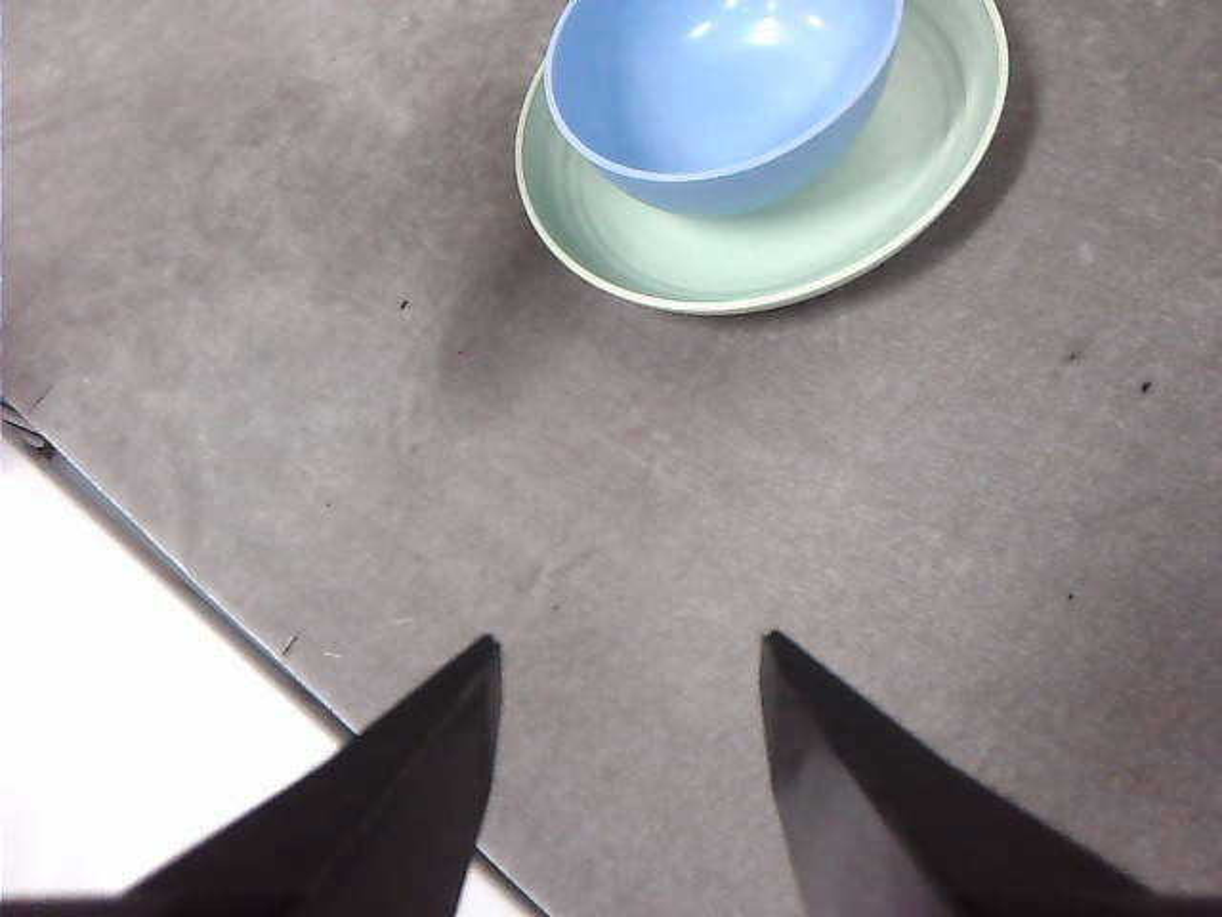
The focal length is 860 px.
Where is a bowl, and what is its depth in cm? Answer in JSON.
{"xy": [716, 96], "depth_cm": 37.5}
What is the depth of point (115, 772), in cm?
35.1
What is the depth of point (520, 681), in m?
0.32
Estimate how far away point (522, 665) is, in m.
0.32
